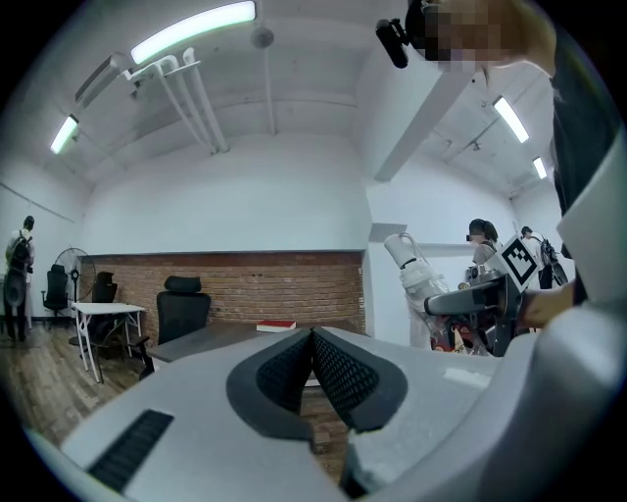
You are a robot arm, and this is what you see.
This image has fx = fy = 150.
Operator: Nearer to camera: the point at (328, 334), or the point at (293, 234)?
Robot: the point at (328, 334)
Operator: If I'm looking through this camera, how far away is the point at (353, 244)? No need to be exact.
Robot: 152 cm
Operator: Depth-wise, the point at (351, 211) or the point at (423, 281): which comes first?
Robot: the point at (423, 281)
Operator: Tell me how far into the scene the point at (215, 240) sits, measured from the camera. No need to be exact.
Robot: 139 cm
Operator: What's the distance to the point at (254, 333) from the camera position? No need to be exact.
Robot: 96 cm
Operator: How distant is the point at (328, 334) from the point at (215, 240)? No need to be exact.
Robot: 167 cm
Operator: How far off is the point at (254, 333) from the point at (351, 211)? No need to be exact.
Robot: 150 cm
